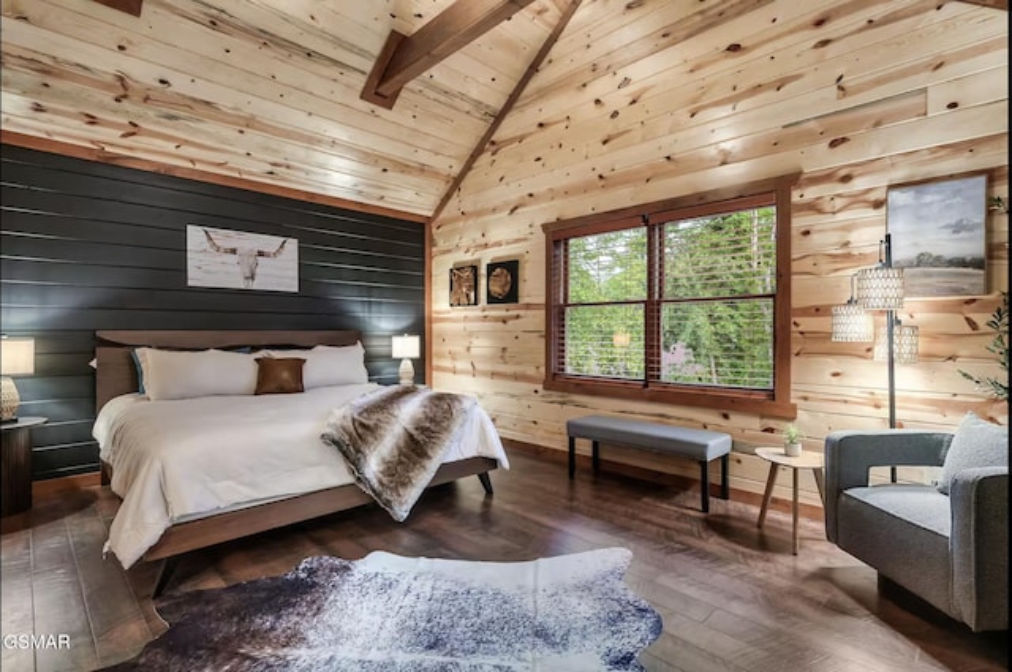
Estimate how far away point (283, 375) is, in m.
3.912
